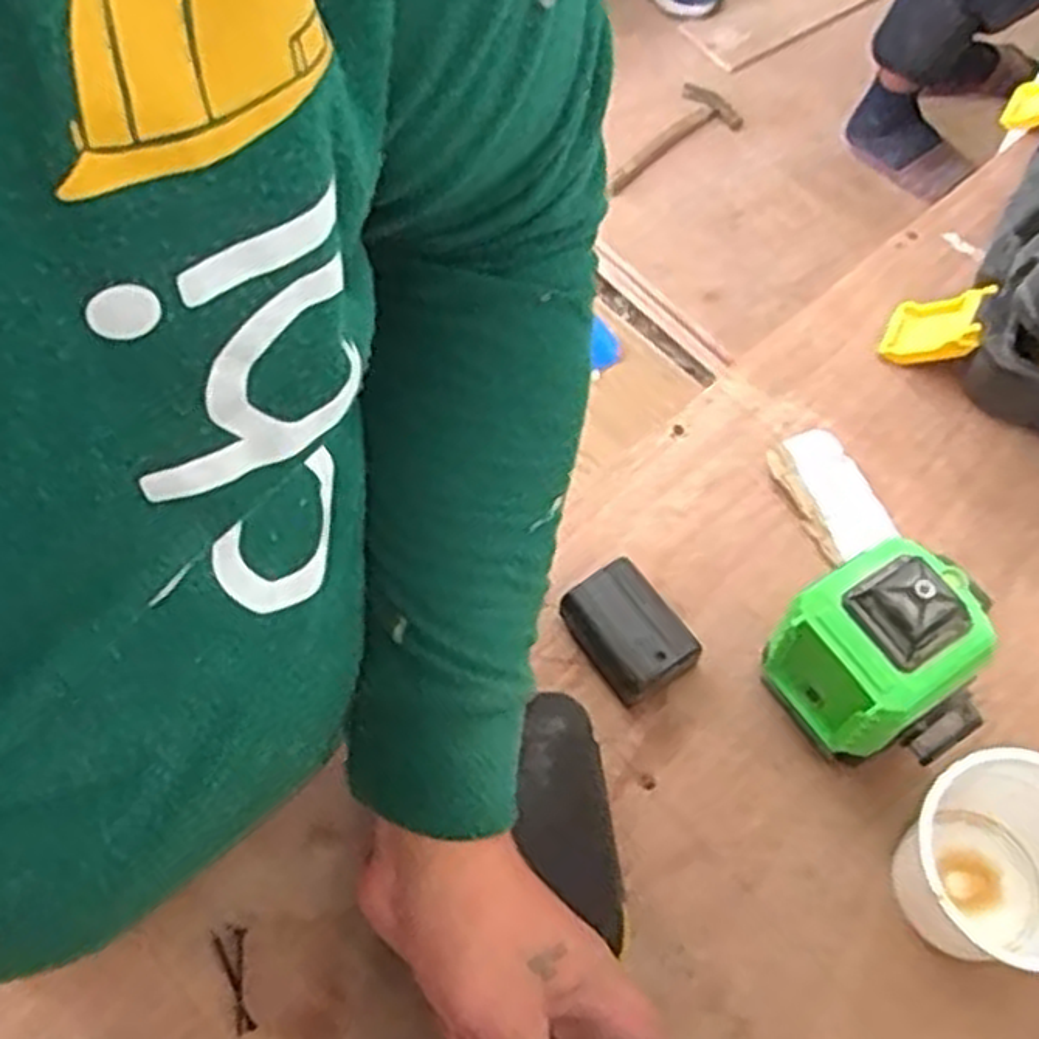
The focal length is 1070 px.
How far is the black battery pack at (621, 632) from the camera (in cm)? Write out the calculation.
Opposite edges: (587, 577), (668, 684)
Physical size ≈ 7.6 cm
Apparent size = sqrt((668 - 587)^2 + (684 - 577)^2) = 134 px
Distance = focal length * physical size / apparent size = 1070 * 7.6 / 134 = 60.7 cm
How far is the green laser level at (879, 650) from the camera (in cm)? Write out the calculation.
Opposite edges: (762, 650), (995, 650)
Physical size ≈ 11.9 cm
Apparent size = 995 - 762 = 233 px
Distance = focal length * physical size / apparent size = 1070 * 11.9 / 233 = 54.6 cm
